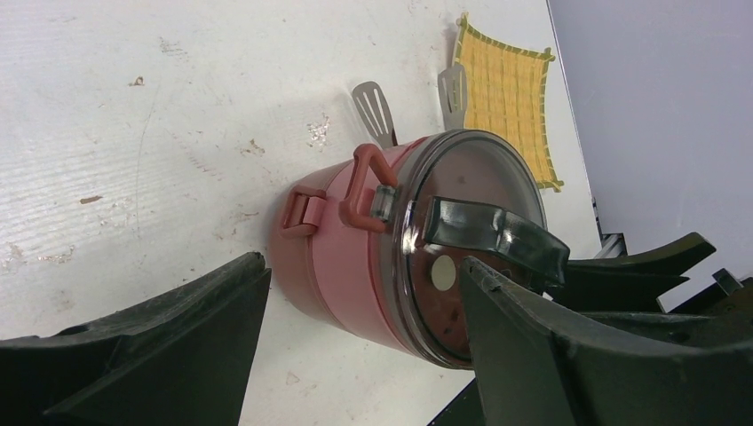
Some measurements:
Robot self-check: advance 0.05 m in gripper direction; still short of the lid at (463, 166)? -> Yes.
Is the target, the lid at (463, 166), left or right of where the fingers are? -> The answer is right.
